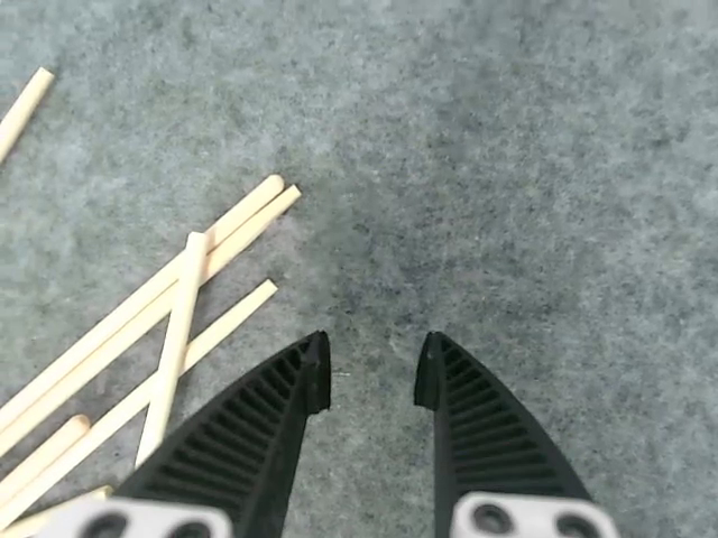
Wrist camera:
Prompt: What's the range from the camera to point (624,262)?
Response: 13.9 cm.

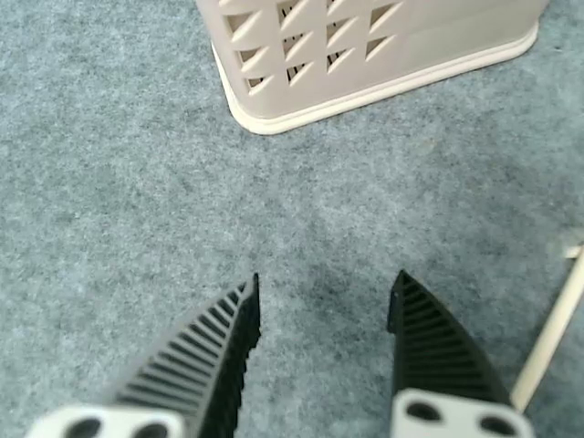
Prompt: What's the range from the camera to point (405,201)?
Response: 16.1 cm.

